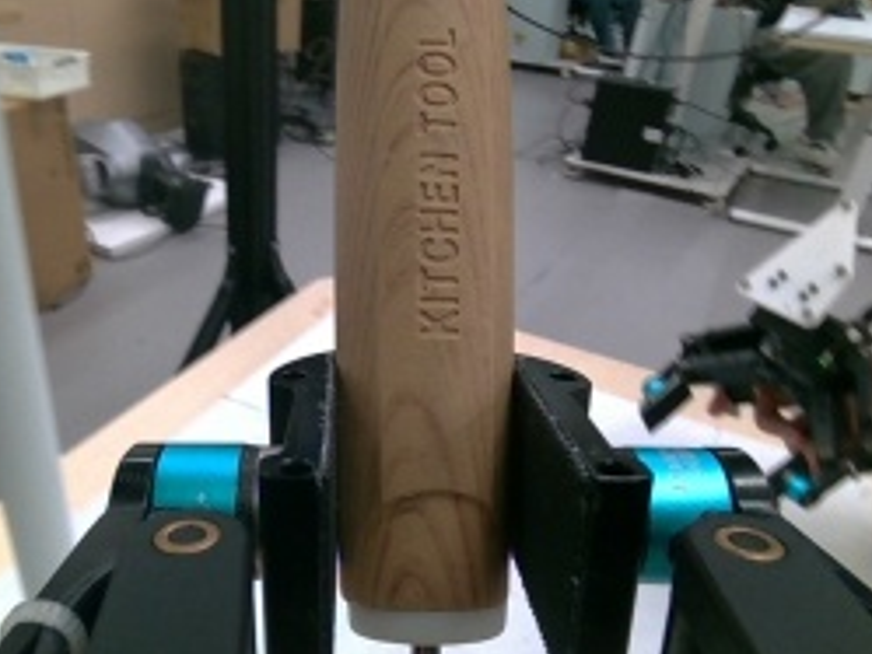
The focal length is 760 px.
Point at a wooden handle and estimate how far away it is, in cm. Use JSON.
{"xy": [425, 333], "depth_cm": 9.4}
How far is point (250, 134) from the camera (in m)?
1.469
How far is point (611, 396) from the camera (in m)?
0.708
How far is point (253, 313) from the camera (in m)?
1.702
